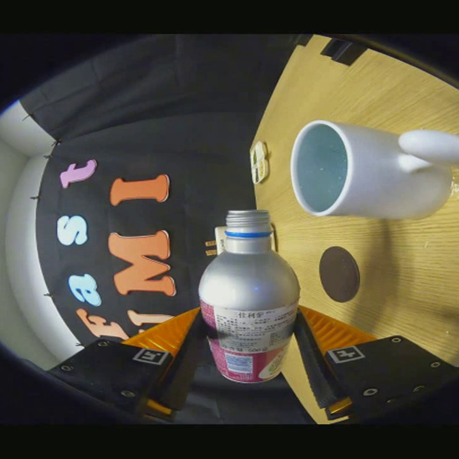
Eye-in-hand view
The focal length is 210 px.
How much jaw opening does the bottle at pixel [250, 287] require? Answer in a sentence.
Answer:
Edge to edge, the bottle at pixel [250, 287] spans 5.8 cm.
